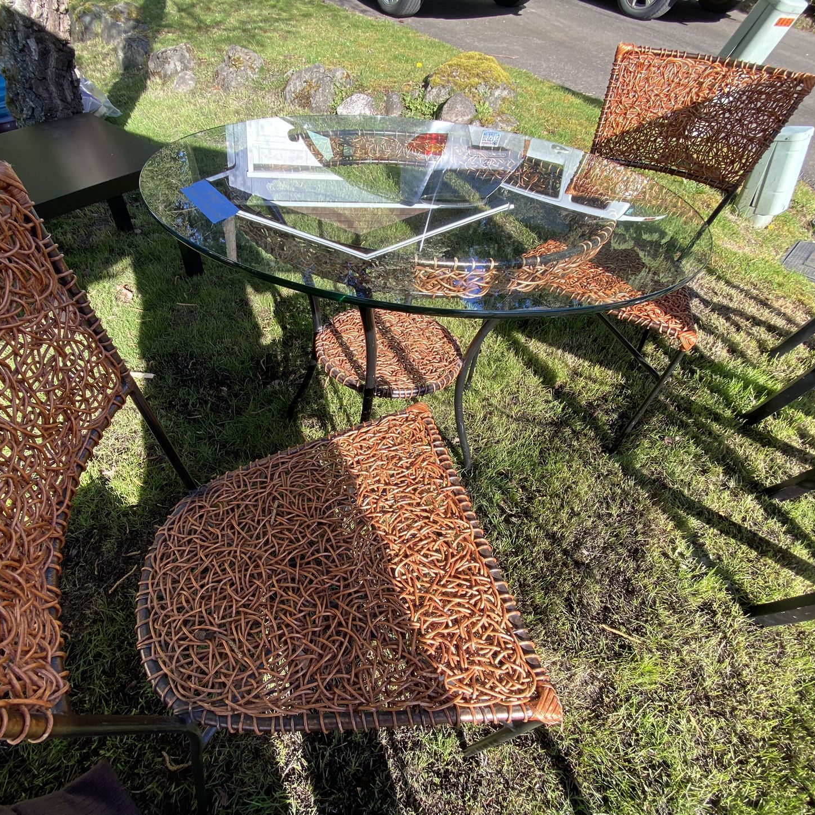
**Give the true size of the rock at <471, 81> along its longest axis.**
Lengthwise, the rock at <471, 81> comes in at around 0.46 metres.

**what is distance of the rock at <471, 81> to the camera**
The distance from the camera to the rock at <471, 81> is 3.22 metres.

